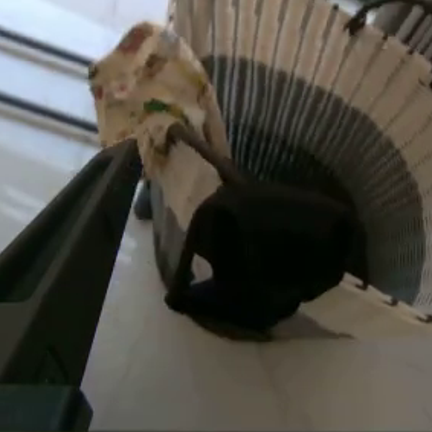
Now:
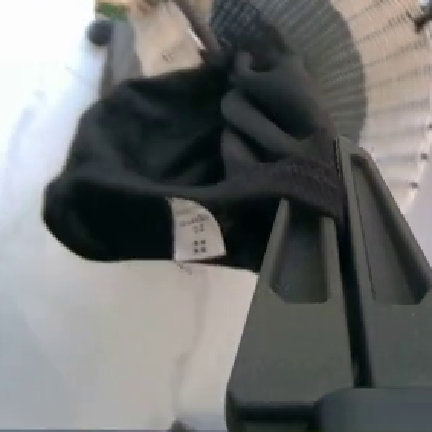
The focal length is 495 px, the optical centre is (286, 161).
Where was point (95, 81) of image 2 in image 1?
[150, 257]
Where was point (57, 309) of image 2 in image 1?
out of view
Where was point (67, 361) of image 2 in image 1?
out of view
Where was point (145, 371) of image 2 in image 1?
out of view
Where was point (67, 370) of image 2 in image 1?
out of view
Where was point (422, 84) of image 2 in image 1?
out of view
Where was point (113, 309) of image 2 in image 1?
out of view
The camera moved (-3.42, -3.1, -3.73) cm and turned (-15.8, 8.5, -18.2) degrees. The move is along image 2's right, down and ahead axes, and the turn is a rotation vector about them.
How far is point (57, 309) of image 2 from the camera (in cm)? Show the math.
Same point in image 1: out of view, so can't triangulate
Depth by eye ≈ 76.1 cm
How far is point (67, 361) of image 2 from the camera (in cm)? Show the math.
Same point in image 1: out of view, so can't triangulate
Depth by eye ≈ 77.2 cm
